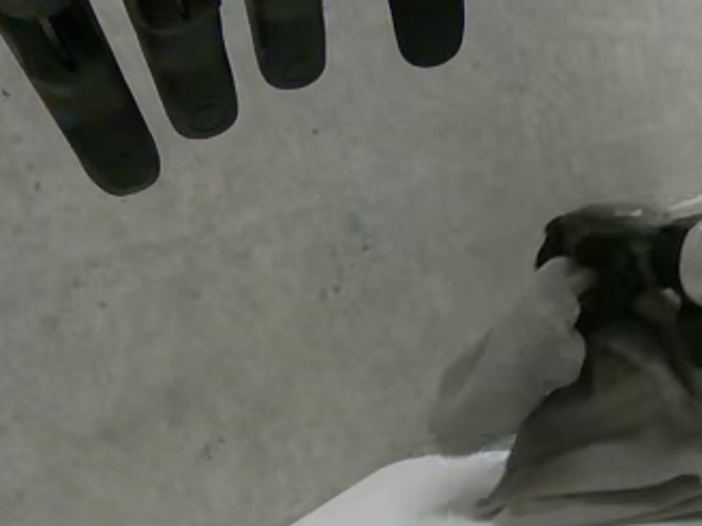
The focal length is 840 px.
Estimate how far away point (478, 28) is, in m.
1.241
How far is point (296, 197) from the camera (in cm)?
91.4
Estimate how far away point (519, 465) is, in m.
0.655
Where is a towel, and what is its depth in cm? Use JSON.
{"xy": [630, 435], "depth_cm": 59.6}
